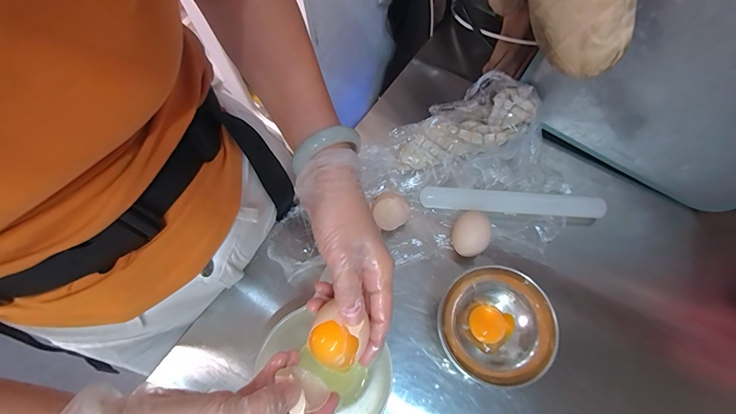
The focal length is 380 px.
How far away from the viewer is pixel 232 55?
0.329 metres

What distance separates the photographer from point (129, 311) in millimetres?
317

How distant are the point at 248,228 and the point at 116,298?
12.3cm

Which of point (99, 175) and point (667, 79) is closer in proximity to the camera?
point (99, 175)

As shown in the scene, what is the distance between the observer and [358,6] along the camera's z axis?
0.593 metres

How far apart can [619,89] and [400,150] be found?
0.802ft

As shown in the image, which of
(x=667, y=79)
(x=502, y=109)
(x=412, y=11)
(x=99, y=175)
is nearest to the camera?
(x=99, y=175)

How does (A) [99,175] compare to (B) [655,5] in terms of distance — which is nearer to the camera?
(A) [99,175]

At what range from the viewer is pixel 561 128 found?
491 mm

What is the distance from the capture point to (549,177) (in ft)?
1.575

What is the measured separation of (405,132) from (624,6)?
245 millimetres

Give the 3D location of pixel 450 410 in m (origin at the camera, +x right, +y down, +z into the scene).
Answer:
(0.087, 0.215, 0.401)

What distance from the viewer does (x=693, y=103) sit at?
1.184 ft

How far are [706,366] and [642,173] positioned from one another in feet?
0.948

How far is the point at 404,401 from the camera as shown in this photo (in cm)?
40.4

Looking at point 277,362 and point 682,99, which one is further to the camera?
point 682,99

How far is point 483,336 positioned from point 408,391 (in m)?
0.100

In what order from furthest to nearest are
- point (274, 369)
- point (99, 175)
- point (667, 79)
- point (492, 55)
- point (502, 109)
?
point (492, 55)
point (502, 109)
point (667, 79)
point (274, 369)
point (99, 175)

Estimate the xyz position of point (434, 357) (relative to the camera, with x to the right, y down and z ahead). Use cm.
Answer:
(7.4, 16.6, 42.0)

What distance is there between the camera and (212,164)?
1.075 feet

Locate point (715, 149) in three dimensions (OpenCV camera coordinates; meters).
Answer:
(0.358, -0.059, 0.387)

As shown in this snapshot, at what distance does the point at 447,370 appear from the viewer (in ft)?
1.366

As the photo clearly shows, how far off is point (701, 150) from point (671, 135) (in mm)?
32
